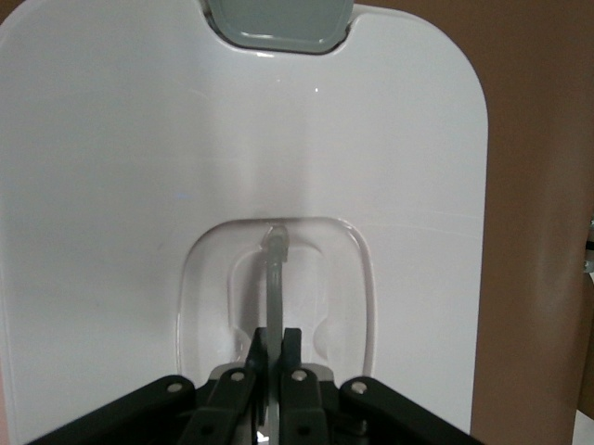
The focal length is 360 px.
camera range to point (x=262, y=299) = 18 centimeters
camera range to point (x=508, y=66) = 39 centimeters
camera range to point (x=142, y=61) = 15 centimeters
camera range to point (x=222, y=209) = 17 centimeters
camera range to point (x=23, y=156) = 15 centimeters
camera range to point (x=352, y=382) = 11 centimeters
